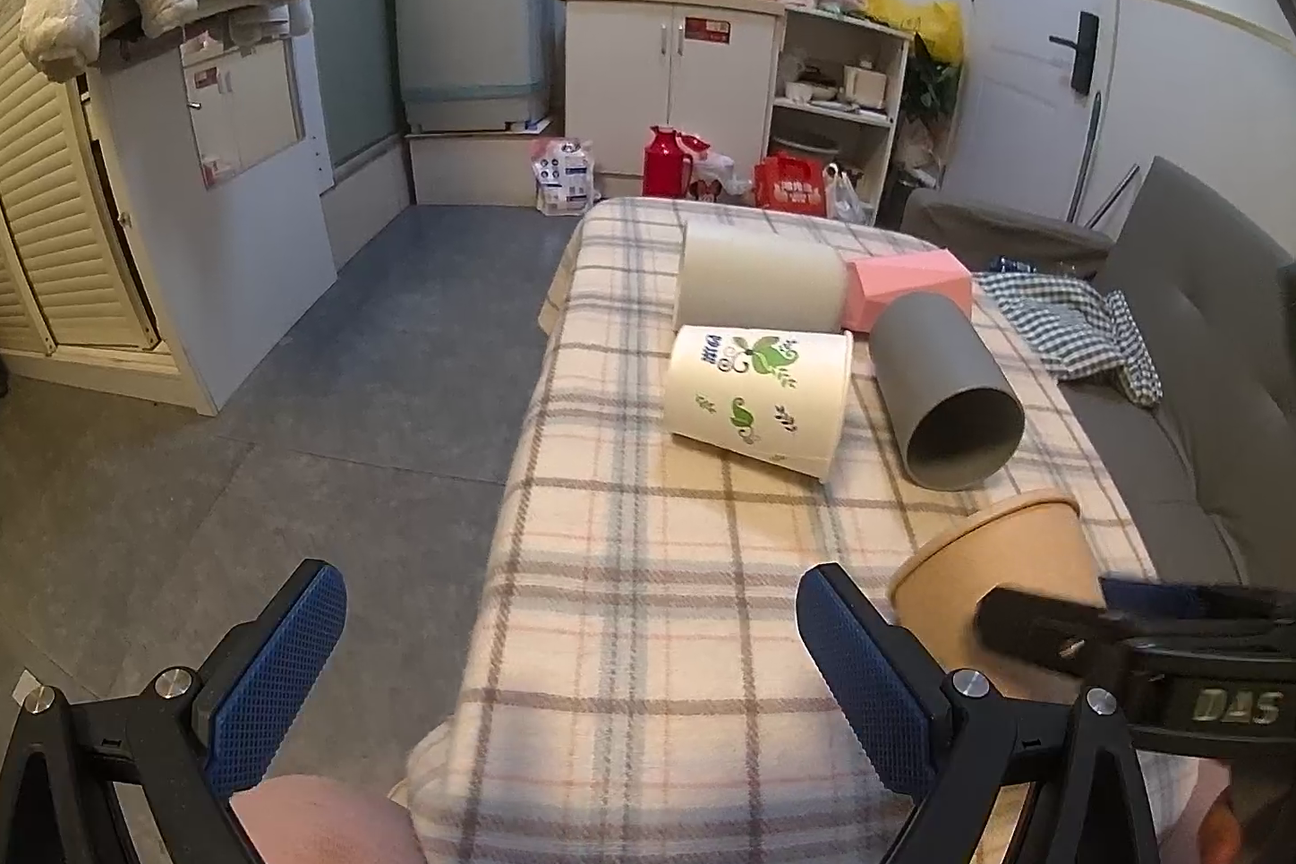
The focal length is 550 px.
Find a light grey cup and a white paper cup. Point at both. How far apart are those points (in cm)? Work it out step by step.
Light grey cup: at (955, 413), depth ≈ 26.8 cm
White paper cup: at (766, 397), depth ≈ 22.5 cm
Offset across the image ≈ 14.4 cm
Depth offset = 26.8 - 22.5 = 4.3 cm
Total distance = √(offset across the image² + depth offset²) = √(14.4² + 4.3²) = 15.0 cm
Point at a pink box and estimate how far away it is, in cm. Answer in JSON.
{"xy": [875, 279], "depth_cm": 32.0}
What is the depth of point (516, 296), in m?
1.392
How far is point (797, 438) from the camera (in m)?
0.223
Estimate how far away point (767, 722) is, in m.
0.166
